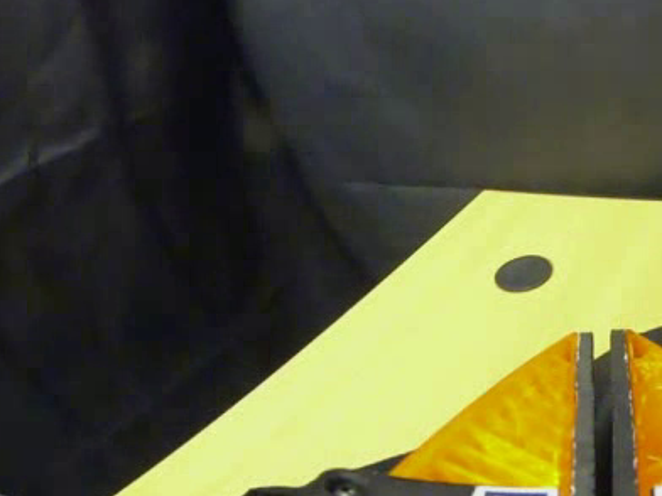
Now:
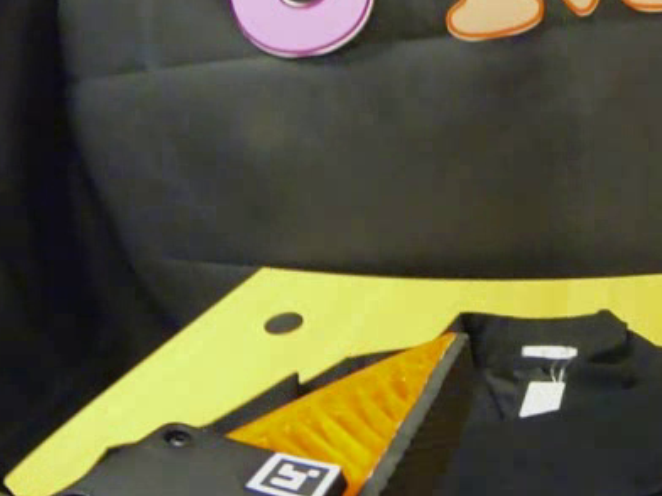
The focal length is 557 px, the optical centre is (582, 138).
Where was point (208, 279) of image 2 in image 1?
[412, 208]
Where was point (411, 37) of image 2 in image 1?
out of view
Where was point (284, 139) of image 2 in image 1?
[533, 15]
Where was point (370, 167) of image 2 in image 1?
out of view
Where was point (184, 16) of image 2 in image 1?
out of view
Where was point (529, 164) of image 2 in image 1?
out of view
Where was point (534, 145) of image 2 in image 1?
out of view
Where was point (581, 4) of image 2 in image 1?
out of view
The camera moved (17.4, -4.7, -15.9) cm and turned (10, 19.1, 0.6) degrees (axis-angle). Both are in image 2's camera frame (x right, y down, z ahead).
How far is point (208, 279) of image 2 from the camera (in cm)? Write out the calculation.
In image 1: (412, 208)
Lens distortion: too large to triangulate
Depth by eye ~ 74.7 cm
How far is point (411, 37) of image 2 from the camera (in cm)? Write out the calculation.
In image 1: out of view, so can't triangulate
Depth by eye ~ 63.6 cm
